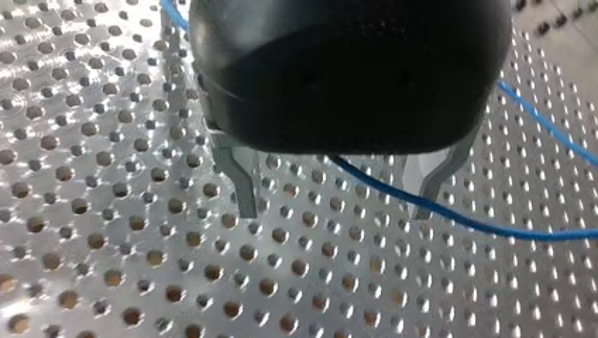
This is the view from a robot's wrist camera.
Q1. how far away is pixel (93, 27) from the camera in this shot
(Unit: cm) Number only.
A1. 26.1

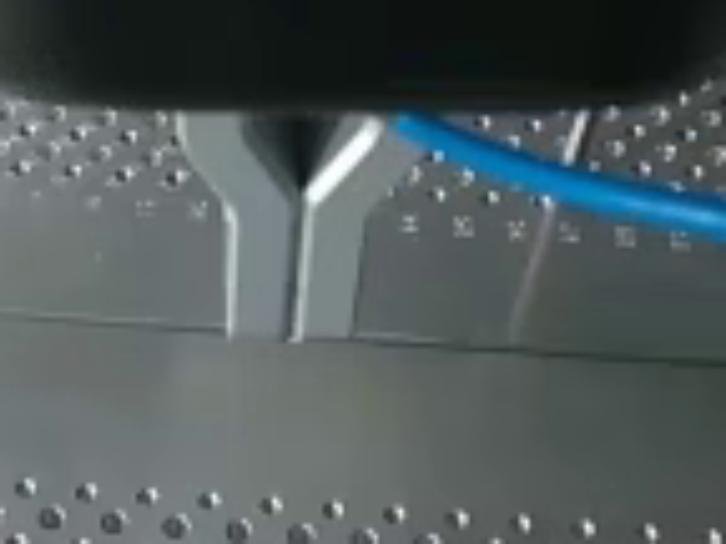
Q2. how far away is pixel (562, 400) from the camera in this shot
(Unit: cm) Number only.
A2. 53.7

